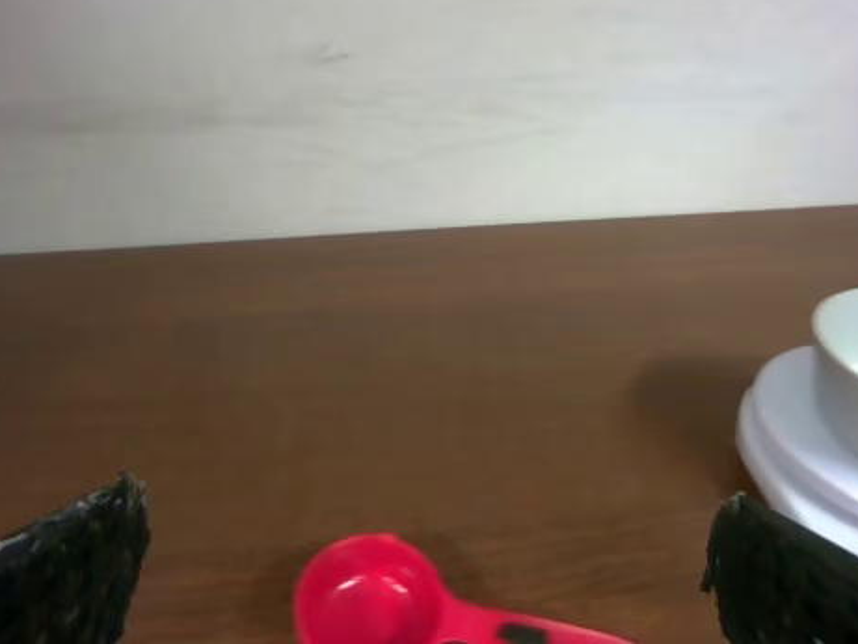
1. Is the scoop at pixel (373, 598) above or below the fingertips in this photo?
below
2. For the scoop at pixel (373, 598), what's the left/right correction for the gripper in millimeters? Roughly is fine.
left 27
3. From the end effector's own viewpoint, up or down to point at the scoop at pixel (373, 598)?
down
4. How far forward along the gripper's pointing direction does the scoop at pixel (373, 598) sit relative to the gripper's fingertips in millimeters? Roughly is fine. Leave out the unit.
105
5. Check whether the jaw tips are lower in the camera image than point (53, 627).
no
